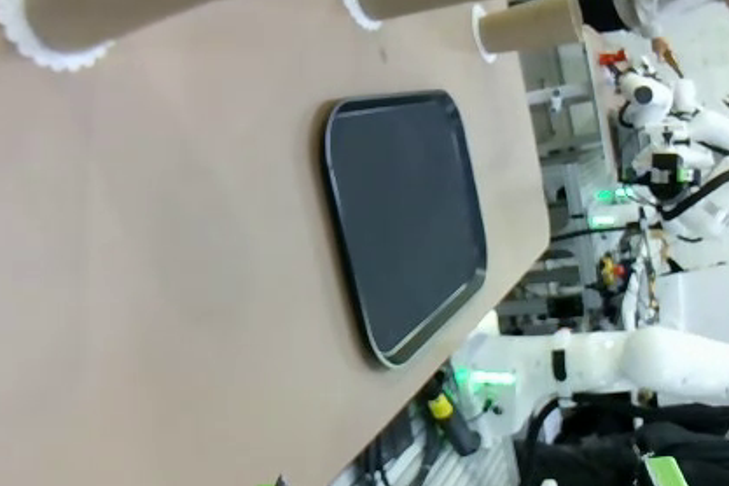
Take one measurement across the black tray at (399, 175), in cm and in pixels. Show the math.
Real size ≈ 26.1 cm
Edges: (383, 96), (431, 336)
Apparent size = √((431 − 383)² + (336 − 96)²) = 245 px
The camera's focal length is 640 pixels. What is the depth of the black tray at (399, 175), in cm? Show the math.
Distance = focal length × real size ÷ apparent size = 640 × 26.1 ÷ 245 = 68.2 cm
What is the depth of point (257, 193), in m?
0.47
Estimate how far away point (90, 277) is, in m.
0.32
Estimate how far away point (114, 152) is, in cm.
34.4
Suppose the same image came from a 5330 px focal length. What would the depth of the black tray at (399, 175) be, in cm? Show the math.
Distance = focal length × real size ÷ apparent size = 5330 × 26.1 ÷ 245 = 567.8 cm
